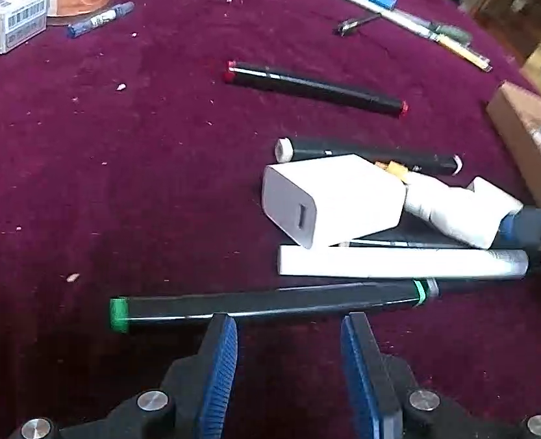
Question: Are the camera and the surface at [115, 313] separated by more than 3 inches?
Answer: Yes

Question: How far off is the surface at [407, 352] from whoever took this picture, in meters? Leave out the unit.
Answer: 0.181

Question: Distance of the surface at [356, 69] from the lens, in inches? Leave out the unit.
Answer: 13.5

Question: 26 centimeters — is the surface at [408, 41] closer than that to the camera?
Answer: No

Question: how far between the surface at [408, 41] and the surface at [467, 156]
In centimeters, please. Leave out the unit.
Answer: 21.0

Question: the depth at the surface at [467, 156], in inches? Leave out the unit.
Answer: 12.3

